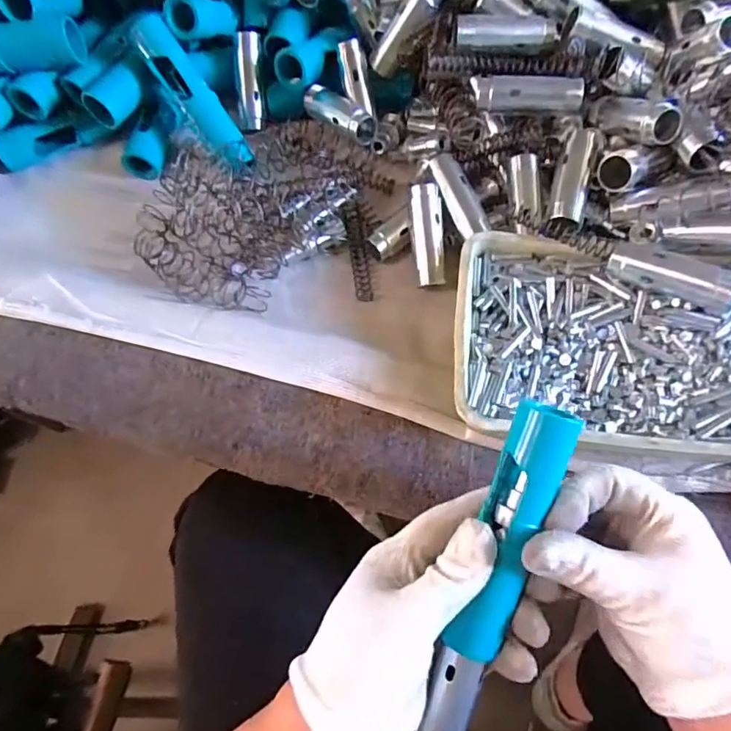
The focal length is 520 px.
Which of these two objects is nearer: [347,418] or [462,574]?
[462,574]

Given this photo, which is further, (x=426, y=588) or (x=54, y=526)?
(x=54, y=526)

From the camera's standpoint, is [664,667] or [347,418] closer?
[664,667]

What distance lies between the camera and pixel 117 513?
1.152m

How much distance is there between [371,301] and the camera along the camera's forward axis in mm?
373

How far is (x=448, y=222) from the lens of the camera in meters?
0.369

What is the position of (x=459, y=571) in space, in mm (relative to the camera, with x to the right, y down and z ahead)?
(41, 88, 223)

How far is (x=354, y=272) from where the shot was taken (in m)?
0.379

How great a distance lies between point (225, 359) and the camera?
1.115ft

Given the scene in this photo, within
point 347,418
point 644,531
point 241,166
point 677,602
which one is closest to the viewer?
point 677,602

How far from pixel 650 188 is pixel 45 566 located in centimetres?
120.7

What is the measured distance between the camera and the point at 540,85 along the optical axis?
0.344 m

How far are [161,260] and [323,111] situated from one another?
0.169 m

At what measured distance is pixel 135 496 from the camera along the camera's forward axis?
1.174 m

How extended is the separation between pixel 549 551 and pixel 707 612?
68mm

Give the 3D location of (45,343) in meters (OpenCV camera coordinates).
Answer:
(-0.214, -0.014, 0.359)

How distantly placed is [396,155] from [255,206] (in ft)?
0.421

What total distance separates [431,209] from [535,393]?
144mm

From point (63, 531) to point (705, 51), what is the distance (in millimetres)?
1237

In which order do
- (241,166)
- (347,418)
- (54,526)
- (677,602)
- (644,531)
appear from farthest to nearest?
(54,526) > (241,166) > (347,418) > (644,531) > (677,602)

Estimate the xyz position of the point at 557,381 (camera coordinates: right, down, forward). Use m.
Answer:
(0.118, 0.010, 0.317)

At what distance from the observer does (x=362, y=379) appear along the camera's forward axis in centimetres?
33.4

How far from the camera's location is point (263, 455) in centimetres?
34.3
